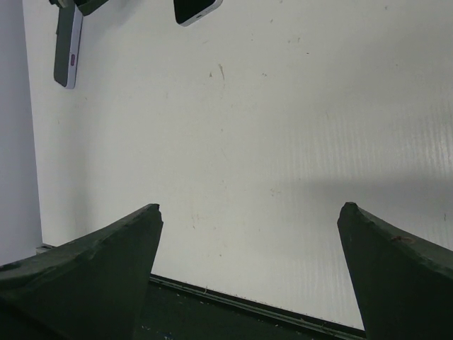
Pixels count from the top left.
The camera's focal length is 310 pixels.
By how much should the gripper move forward to bring its tips level with the phone near (x=191, y=14), in centimeters?

About 26.1 centimetres

My fingers vs the phone near (x=191, y=14): how far apart, left to right, in centimeters?

Left 6.6 centimetres

